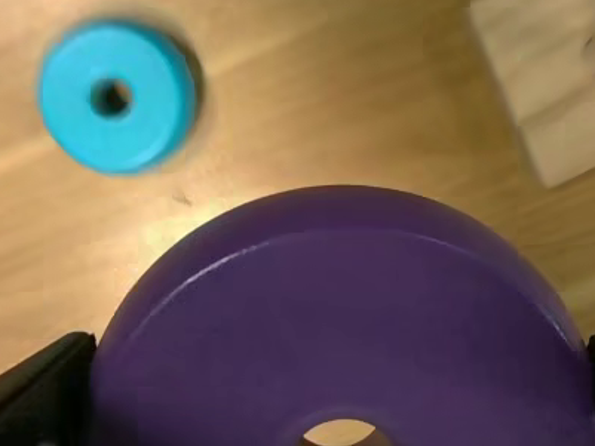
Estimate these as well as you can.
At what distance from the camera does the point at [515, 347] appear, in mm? Roughly 80 millimetres
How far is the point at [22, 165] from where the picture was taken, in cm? Roughly 25.9 centimetres
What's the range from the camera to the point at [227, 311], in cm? Roughly 7.9 centimetres
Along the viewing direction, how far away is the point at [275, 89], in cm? Roughly 24.8 centimetres
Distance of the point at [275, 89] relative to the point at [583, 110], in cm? Roughly 12.9 centimetres
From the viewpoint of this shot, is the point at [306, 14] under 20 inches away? Yes
